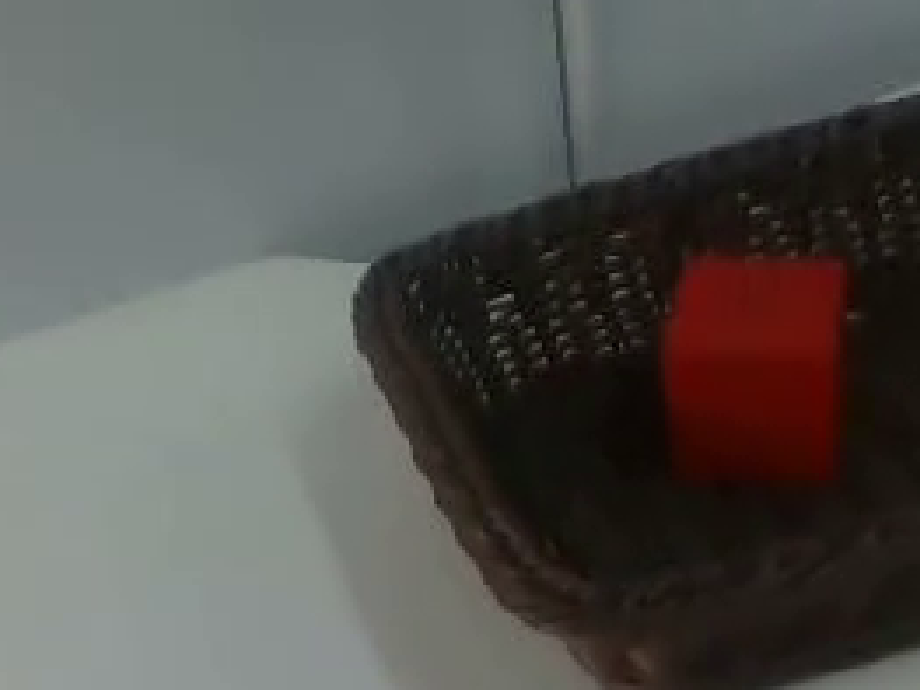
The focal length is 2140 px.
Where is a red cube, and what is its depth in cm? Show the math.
Pixel: (753, 334)
Edges: (749, 482), (755, 262)
Span in pixels = sqrt((755 - 749)^2 + (482 - 262)^2) = 220 px
Physical span ≈ 6.6 cm
Depth = focal length * physical span / span in pixels = 2140 * 6.6 / 220 = 64.2 cm
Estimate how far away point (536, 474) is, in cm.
67.4
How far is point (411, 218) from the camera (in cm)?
83.0
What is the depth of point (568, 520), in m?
0.66
